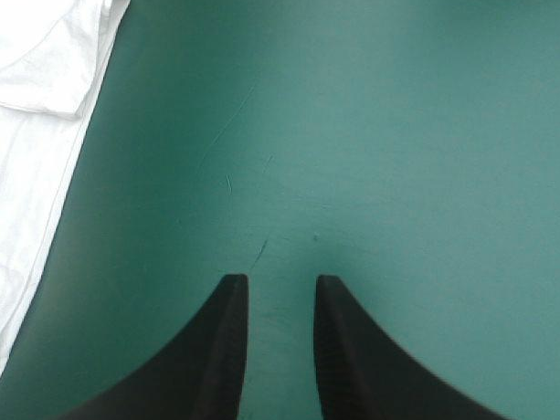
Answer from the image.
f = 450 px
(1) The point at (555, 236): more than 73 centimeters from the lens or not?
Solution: no
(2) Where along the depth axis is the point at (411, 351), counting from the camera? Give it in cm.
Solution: In this image, the depth of the point at (411, 351) is roughly 31.2 centimeters.
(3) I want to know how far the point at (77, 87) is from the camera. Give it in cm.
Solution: The distance between the lens and the point at (77, 87) is 34.9 centimeters.
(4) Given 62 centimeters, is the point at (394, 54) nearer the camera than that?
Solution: yes
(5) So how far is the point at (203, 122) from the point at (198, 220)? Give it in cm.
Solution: As the crow flies, the point at (203, 122) to the point at (198, 220) is 7.4 centimeters.
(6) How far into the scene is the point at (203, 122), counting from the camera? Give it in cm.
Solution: In camera coordinates, the point at (203, 122) has a depth of 34.0 centimeters.
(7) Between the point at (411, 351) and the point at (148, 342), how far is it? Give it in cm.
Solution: The distance of the point at (148, 342) from the point at (411, 351) is about 18.3 centimeters.
